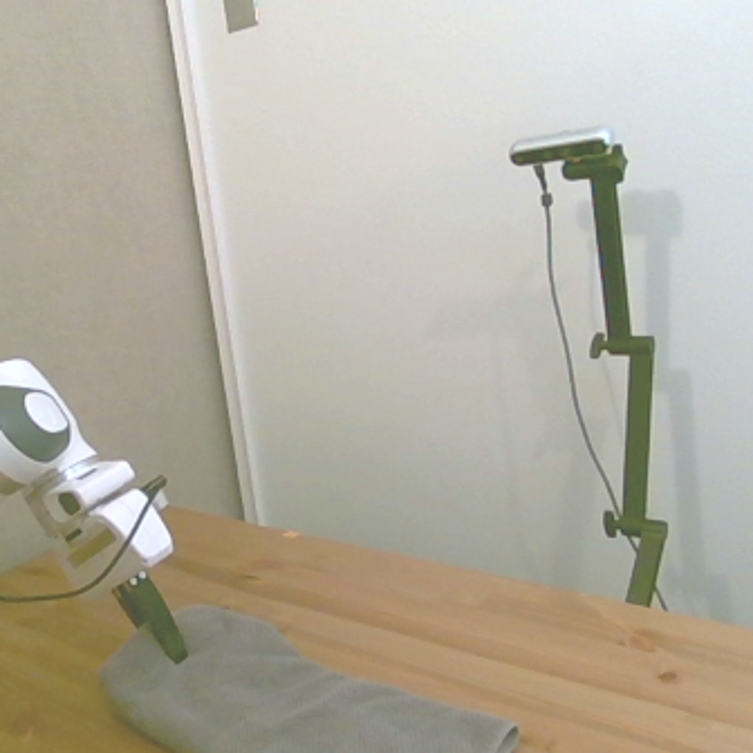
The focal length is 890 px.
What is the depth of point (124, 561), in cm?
86.1
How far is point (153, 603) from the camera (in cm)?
89.5
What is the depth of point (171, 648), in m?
0.897
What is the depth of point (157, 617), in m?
0.895
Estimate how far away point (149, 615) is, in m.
0.892
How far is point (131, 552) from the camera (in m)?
0.842
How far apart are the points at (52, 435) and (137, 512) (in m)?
0.107
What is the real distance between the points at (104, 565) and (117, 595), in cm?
4.4
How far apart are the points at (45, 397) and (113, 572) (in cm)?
18.9
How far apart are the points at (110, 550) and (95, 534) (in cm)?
2.8
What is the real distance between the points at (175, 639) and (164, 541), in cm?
12.4
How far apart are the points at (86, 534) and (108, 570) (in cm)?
4.3
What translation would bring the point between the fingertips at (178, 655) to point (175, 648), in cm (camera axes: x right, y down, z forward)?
-0.1, -1.1, -1.4
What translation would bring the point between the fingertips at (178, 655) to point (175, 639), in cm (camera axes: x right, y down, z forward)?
-0.1, -1.9, -1.2
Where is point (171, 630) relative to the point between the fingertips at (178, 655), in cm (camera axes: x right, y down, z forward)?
-0.5, -2.9, -1.3
